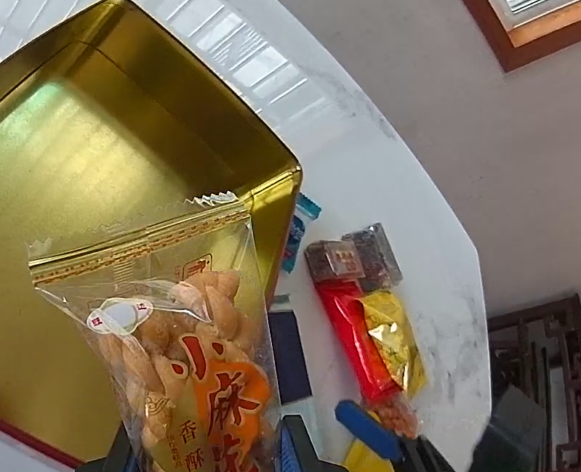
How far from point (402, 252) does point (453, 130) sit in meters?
0.984

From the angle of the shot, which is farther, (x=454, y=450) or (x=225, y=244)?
(x=454, y=450)

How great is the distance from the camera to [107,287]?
9.9cm

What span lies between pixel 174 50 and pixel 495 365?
2.479 metres

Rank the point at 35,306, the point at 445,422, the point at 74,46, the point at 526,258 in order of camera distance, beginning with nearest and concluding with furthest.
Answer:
the point at 35,306
the point at 74,46
the point at 445,422
the point at 526,258

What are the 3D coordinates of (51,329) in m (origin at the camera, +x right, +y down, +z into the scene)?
(-0.118, 0.044, 0.195)

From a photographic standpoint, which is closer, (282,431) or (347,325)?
(282,431)

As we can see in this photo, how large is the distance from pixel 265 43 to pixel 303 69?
68mm

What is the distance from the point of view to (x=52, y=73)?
24.9 cm

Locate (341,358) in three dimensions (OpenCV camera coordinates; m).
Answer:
(0.046, 0.105, 0.380)

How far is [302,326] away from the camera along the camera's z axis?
0.351 m

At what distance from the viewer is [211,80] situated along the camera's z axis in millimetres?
293

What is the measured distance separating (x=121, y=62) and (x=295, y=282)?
216 millimetres

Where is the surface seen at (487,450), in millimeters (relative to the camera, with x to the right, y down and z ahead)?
(111, 108, 205)

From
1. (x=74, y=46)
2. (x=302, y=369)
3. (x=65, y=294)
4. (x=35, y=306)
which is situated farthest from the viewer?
(x=302, y=369)

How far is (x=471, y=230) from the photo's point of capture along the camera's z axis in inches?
69.82

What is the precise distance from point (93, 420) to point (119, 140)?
0.175 metres

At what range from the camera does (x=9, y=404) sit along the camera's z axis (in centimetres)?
16.3

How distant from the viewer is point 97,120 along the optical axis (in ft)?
0.868

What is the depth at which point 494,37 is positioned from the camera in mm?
1096

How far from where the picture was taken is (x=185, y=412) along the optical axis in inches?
3.67

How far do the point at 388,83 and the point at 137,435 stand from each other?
4.360ft
